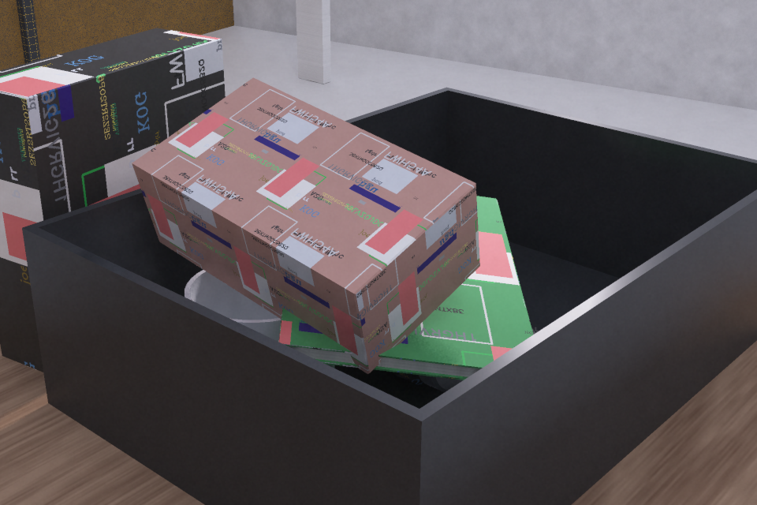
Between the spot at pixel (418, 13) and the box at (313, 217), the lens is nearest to the box at (313, 217).
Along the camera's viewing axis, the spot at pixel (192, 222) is 23 inches out.
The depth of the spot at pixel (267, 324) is 23 inches.
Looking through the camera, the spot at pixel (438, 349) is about 22 inches away.
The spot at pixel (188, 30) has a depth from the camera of 167 inches.
